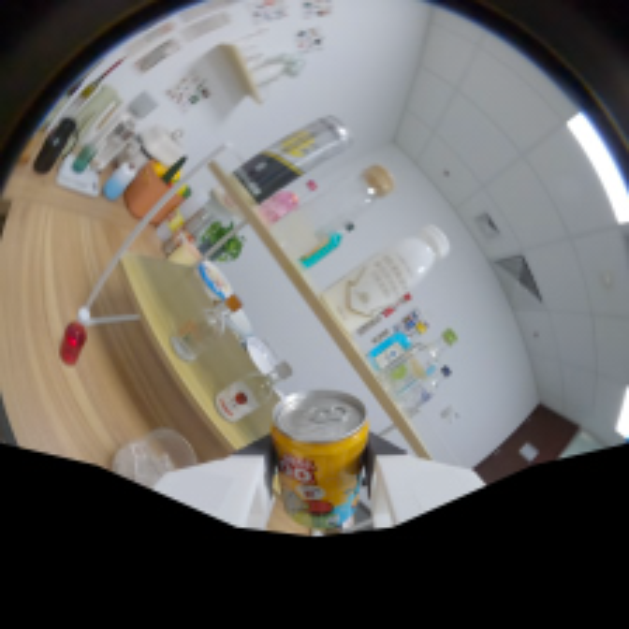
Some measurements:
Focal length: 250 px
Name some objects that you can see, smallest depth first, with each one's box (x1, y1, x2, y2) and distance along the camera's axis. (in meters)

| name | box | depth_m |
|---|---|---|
| clear plastic cup | [112, 427, 197, 489] | 0.151 |
| wooden shelf | [208, 163, 430, 458] | 0.216 |
| white plastic bottle | [320, 225, 449, 331] | 0.225 |
| black and silver can | [233, 115, 351, 202] | 0.227 |
| clear glass bottle | [382, 329, 458, 396] | 0.228 |
| clear glass bottle | [300, 166, 393, 267] | 0.233 |
| glass bottle with cork | [270, 166, 396, 267] | 0.235 |
| clear glass bottle | [171, 295, 241, 362] | 0.242 |
| clear glass bottle | [216, 362, 292, 421] | 0.245 |
| orange pen holder | [124, 163, 183, 225] | 0.533 |
| green potted plant | [199, 222, 244, 261] | 1.395 |

